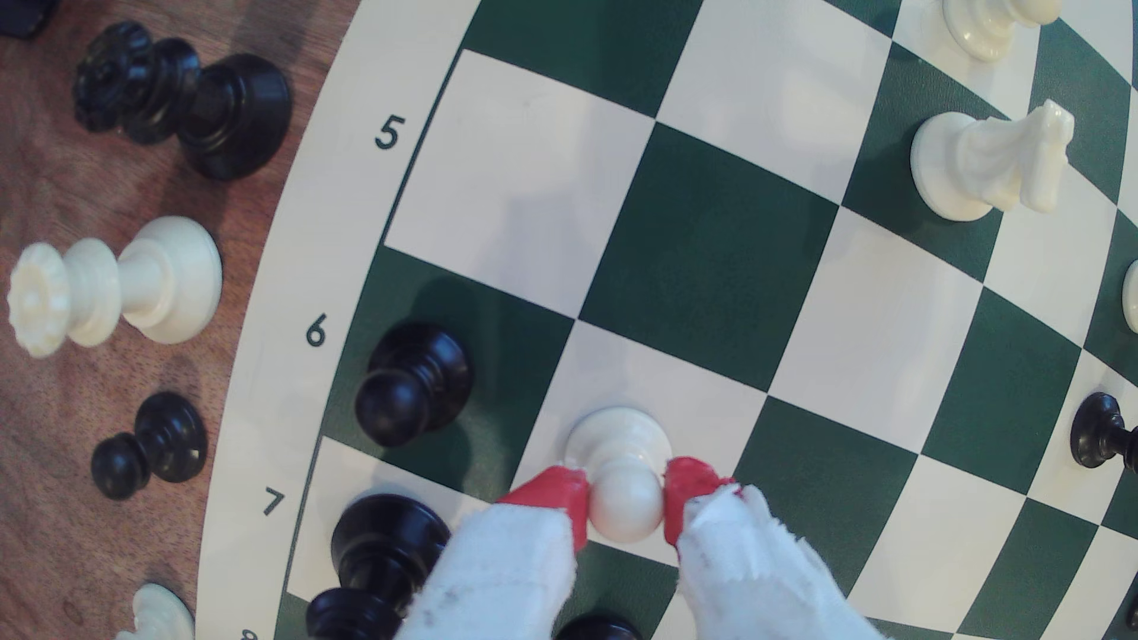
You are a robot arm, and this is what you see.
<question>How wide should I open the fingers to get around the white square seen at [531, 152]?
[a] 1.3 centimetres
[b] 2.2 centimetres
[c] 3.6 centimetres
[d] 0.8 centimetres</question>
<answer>c</answer>
